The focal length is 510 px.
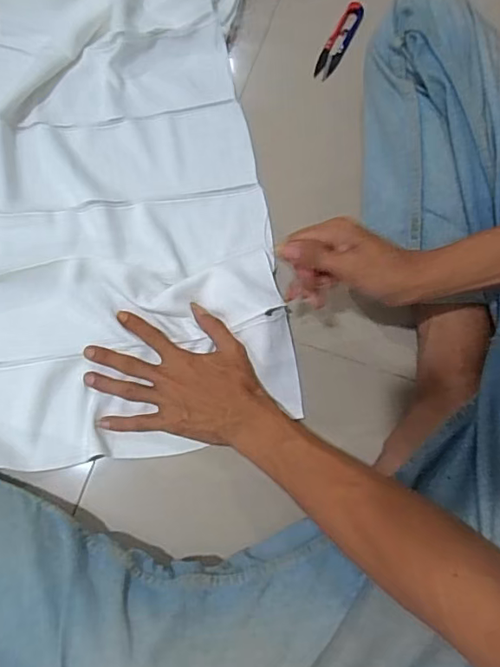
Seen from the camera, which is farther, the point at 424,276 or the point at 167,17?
the point at 167,17

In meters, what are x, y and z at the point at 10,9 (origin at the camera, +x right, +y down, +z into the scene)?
(-0.293, -0.397, 0.589)

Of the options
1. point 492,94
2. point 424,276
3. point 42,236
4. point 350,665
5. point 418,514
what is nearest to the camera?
point 418,514

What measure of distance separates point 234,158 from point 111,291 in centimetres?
20.8

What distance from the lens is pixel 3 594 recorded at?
39.3 centimetres

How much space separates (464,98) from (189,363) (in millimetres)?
366

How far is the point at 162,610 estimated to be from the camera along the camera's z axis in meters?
0.388

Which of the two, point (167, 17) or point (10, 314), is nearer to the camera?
point (10, 314)

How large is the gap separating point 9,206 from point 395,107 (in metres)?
0.424

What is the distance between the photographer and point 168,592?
1.308ft

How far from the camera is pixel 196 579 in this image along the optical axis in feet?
1.338

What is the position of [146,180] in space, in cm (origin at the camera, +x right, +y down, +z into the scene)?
(-11.7, -17.2, 55.8)

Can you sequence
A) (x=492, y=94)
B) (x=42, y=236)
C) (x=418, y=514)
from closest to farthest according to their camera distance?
(x=418, y=514) → (x=492, y=94) → (x=42, y=236)

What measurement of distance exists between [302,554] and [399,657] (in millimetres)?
90

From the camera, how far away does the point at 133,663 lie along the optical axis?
36.0 centimetres

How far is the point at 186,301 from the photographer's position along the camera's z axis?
518 mm

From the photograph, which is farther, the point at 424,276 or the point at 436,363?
the point at 436,363

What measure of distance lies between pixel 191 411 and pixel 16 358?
0.623ft

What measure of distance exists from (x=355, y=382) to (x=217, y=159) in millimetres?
291

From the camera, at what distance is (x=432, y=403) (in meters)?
0.474

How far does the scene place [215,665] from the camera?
361 millimetres

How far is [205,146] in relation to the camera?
22.75 inches

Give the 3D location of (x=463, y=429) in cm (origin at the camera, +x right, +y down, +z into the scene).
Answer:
(17.8, 7.9, 44.4)
